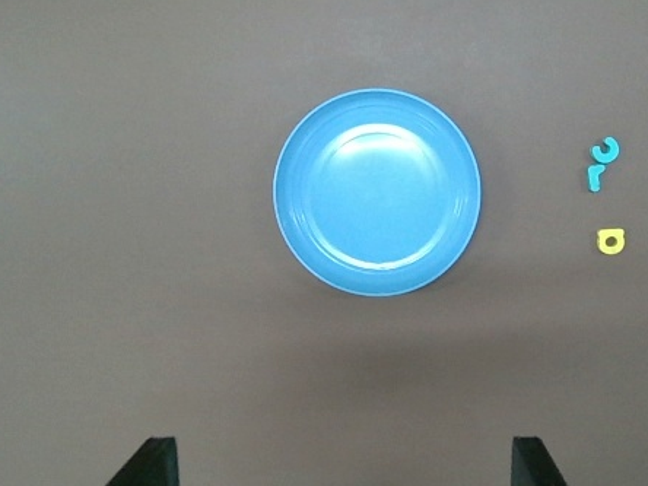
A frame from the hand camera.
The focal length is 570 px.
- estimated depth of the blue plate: 55.2 cm
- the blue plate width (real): 19.7 cm
